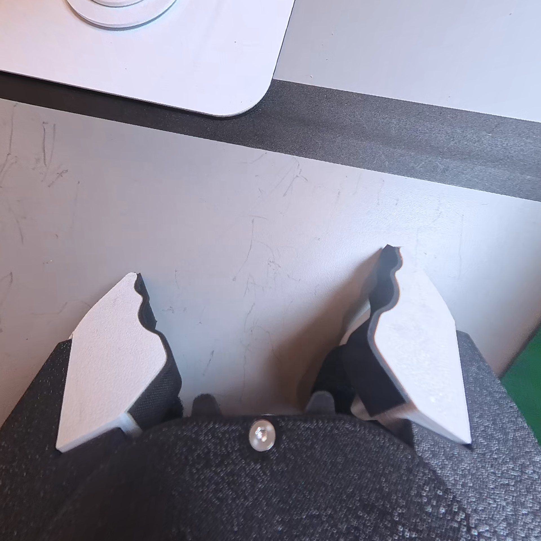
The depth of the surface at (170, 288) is 13.3 centimeters.
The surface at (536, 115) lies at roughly 13.3 centimeters from the camera.
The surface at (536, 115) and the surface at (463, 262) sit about 9.9 centimeters from each other.
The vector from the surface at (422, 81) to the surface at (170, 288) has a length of 19.7 centimeters.
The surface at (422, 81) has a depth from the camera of 13.9 centimeters.
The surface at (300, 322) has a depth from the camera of 12.7 centimeters.
